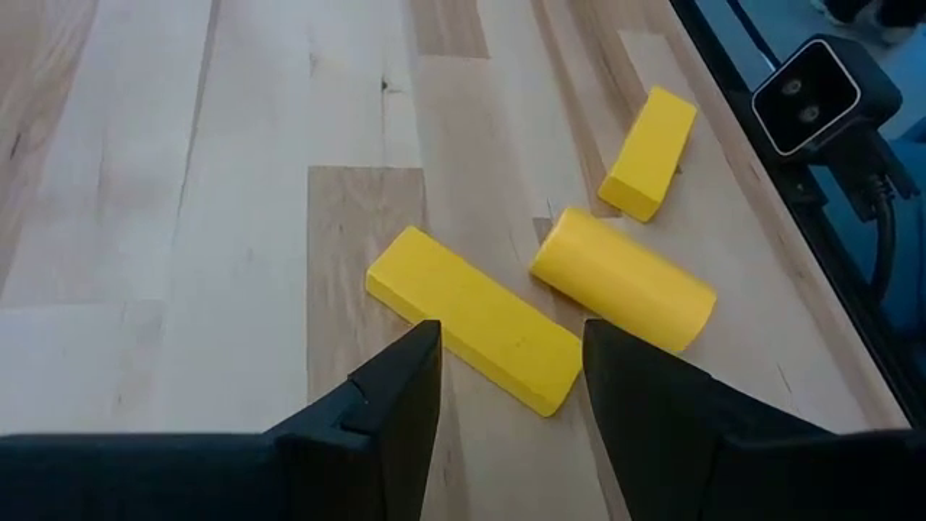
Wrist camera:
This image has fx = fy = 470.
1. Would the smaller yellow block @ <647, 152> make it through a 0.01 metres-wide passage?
no
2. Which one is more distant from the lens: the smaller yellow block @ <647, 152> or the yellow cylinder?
smaller yellow block
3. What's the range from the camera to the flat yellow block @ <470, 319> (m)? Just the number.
0.151
